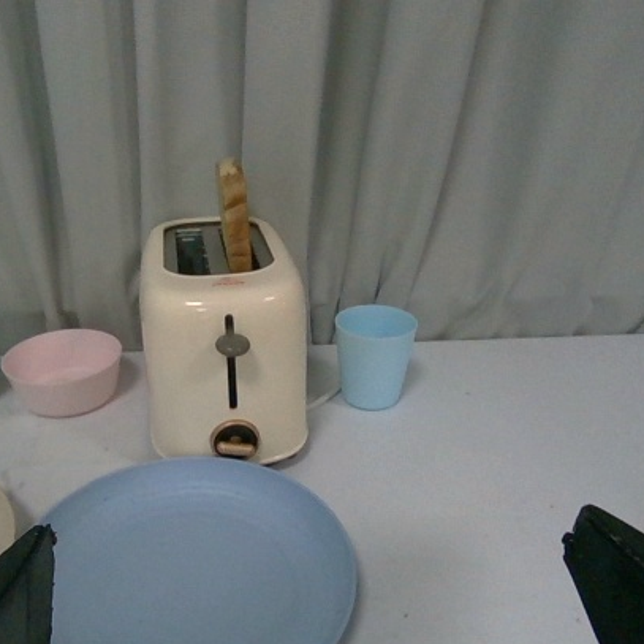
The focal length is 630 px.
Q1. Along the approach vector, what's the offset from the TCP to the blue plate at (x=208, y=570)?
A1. 24.0cm forward.

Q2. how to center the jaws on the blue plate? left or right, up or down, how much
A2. That's 2.8cm left and 26.0cm down.

